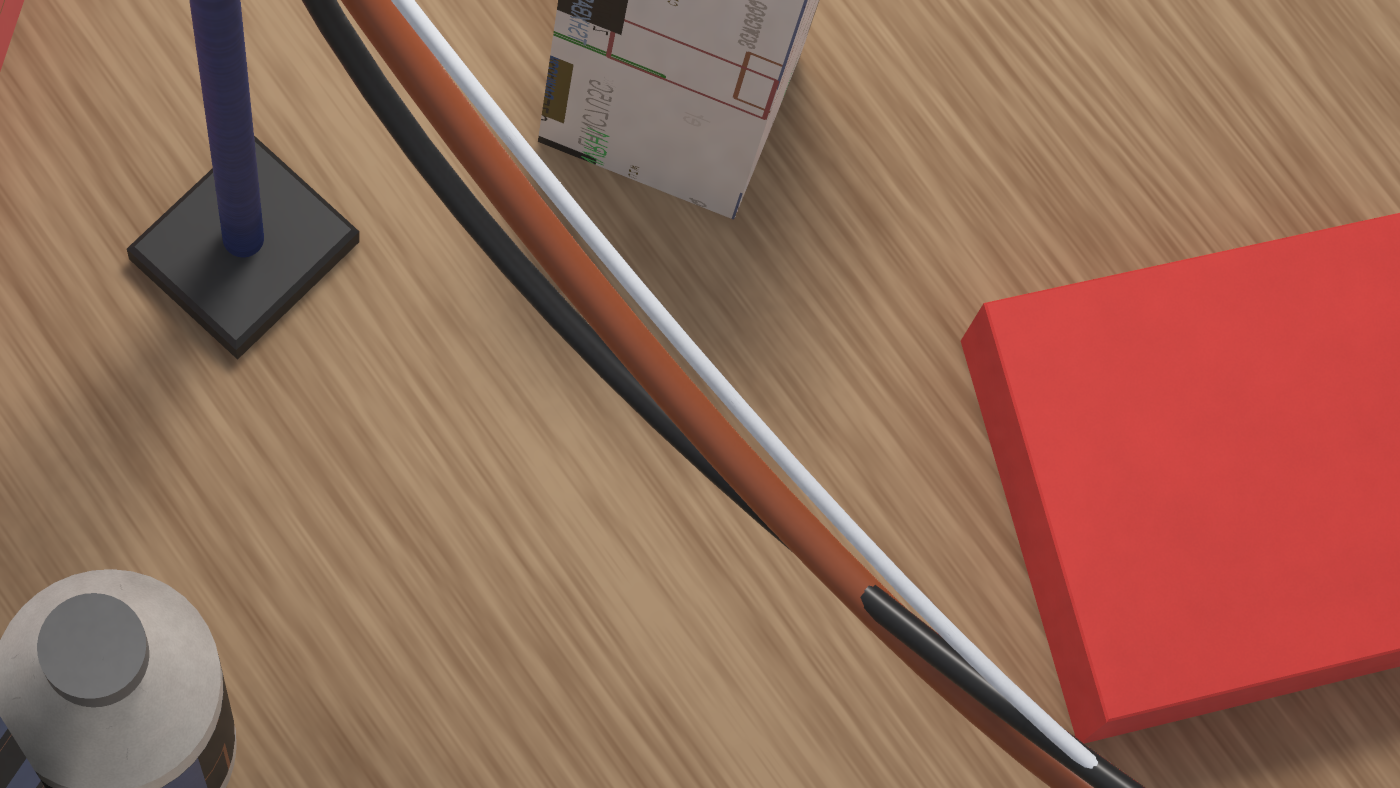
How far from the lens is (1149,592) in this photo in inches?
39.49

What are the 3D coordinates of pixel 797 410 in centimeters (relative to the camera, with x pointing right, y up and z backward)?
(3.4, -0.6, -105.5)

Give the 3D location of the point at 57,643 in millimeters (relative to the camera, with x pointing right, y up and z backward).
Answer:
(-179, -69, -845)

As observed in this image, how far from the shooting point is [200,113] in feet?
3.488

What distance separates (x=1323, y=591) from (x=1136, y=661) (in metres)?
0.069

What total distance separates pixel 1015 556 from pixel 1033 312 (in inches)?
3.40

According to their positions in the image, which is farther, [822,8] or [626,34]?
[822,8]

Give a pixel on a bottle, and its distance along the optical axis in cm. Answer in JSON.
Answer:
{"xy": [116, 686], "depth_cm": 84.3}

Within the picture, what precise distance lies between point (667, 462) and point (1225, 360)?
193 millimetres

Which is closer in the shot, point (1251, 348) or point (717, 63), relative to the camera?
point (717, 63)

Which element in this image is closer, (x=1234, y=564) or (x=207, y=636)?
(x=207, y=636)

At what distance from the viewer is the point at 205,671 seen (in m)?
0.889

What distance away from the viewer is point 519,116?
1075 mm

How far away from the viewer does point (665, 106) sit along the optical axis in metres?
1.002

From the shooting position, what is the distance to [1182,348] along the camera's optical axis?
3.376 feet

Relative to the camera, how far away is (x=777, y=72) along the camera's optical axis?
0.945m

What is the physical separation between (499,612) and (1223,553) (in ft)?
0.798

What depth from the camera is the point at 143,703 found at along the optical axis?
2.842 ft
